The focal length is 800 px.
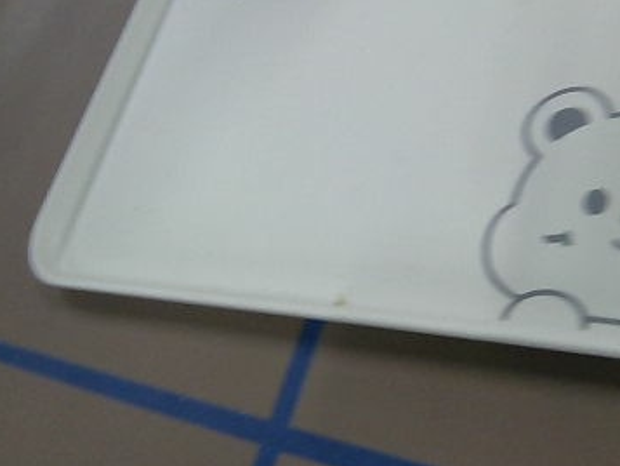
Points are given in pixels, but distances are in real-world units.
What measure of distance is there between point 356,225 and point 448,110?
0.210 feet

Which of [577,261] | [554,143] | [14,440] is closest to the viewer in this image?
[577,261]

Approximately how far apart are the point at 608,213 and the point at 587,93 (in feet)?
0.178

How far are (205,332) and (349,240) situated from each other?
0.075 m

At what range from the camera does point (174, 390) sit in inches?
13.60

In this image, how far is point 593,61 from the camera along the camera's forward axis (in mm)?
321

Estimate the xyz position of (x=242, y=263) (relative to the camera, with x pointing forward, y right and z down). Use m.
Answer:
(0.354, -0.029, 0.013)

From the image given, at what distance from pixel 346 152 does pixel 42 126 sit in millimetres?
193

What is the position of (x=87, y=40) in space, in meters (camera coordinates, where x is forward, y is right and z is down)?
(0.468, -0.129, -0.112)

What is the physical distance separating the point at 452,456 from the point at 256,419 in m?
0.081

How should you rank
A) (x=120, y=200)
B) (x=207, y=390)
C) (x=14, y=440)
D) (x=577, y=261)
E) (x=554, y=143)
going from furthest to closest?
(x=120, y=200), (x=14, y=440), (x=207, y=390), (x=554, y=143), (x=577, y=261)

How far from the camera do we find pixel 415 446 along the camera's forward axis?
292mm

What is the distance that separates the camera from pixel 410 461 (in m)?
0.291

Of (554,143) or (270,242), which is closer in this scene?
(554,143)

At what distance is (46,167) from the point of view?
43.8cm

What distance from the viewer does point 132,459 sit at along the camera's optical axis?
34.0cm

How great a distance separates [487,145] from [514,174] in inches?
0.75

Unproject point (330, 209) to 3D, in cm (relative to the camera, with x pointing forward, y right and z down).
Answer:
(34.7, 0.9, -1.0)

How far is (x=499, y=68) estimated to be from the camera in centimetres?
34.0

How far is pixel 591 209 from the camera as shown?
29.7cm

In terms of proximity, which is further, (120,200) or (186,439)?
(120,200)

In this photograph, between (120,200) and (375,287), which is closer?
(375,287)

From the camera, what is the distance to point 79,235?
15.88 inches
